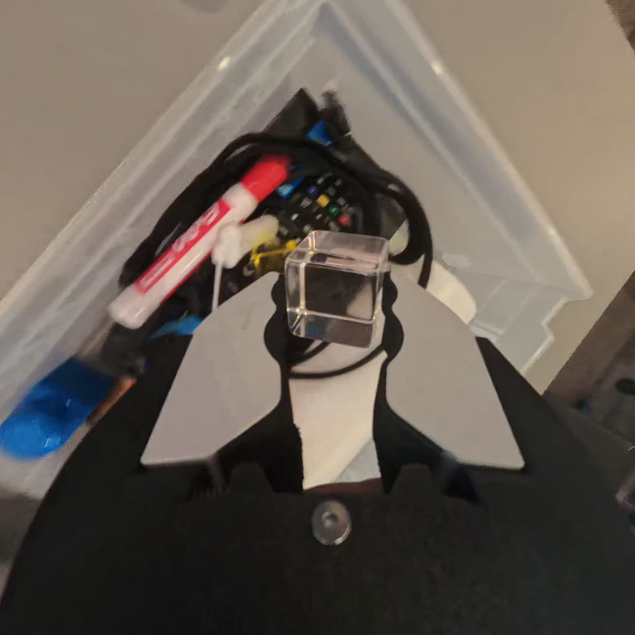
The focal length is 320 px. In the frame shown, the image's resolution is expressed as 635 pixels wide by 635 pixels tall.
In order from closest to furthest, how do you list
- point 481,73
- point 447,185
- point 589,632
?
point 589,632
point 447,185
point 481,73

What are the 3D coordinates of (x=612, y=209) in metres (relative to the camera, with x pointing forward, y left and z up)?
(0.287, -0.283, 0.106)

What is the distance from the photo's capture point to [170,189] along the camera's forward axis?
15.0 centimetres

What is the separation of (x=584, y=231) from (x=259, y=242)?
12.13 inches

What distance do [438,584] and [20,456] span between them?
21.6 cm

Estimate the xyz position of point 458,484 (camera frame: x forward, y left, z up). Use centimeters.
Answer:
(6.3, -2.8, -3.2)

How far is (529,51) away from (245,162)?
0.810 feet

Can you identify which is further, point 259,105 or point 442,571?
point 259,105

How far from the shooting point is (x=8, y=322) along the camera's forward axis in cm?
12.4

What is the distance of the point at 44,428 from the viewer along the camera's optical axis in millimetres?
177

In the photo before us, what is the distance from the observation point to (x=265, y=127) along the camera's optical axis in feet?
0.629

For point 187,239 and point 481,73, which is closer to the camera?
point 187,239

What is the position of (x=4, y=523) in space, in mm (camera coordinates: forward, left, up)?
(245, 218, -141)

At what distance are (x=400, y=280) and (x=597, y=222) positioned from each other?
0.303 meters

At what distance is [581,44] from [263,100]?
0.904 feet

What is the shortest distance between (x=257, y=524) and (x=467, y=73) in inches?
11.86

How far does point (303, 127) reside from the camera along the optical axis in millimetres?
198

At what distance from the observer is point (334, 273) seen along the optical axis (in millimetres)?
125

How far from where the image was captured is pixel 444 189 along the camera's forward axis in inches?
7.31

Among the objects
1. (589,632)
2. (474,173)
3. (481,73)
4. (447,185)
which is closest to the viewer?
(589,632)

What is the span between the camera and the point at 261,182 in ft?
0.544

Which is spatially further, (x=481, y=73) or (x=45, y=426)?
(x=481, y=73)

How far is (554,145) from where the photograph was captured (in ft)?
0.838
